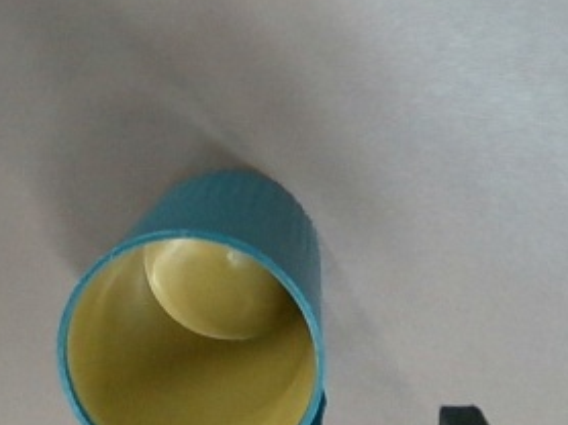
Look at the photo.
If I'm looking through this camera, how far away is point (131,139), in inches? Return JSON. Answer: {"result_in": 12.1}
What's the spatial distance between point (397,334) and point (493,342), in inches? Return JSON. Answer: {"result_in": 1.5}
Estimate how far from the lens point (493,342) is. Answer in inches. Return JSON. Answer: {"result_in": 12.5}
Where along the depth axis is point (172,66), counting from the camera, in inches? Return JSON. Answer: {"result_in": 11.7}
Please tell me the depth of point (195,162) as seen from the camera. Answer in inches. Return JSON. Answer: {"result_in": 12.1}
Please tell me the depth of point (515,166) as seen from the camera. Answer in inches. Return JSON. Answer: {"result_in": 11.8}
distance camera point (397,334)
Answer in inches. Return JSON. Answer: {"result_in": 12.6}
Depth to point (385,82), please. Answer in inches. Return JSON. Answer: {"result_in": 11.6}
